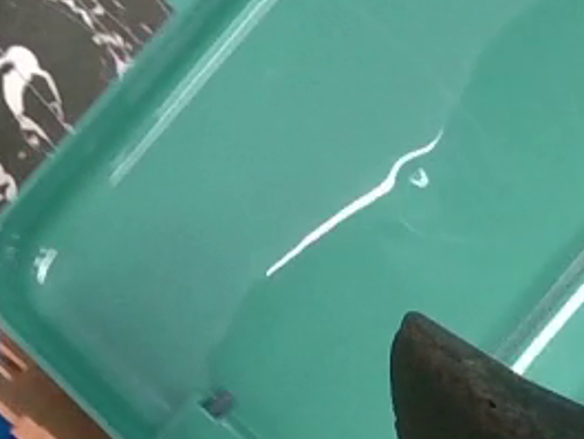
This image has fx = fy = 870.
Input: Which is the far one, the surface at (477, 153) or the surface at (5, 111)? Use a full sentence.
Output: For the surface at (477, 153) versus the surface at (5, 111), the deeper object is the surface at (5, 111).
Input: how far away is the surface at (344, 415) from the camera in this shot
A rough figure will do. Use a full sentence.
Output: The distance between the camera and the surface at (344, 415) comes out to 24 centimeters.
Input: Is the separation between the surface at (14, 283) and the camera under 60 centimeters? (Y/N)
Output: Y
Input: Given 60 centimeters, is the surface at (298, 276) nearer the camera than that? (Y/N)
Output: Y
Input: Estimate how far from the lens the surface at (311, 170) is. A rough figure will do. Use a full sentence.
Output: The surface at (311, 170) lies at roughly 25 centimeters from the camera.
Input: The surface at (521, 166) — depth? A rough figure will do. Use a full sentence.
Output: From the look of it, the surface at (521, 166) is 25 centimeters from the camera.
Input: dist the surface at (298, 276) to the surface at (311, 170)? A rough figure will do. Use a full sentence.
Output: The distance of the surface at (298, 276) from the surface at (311, 170) is about 3 centimeters.
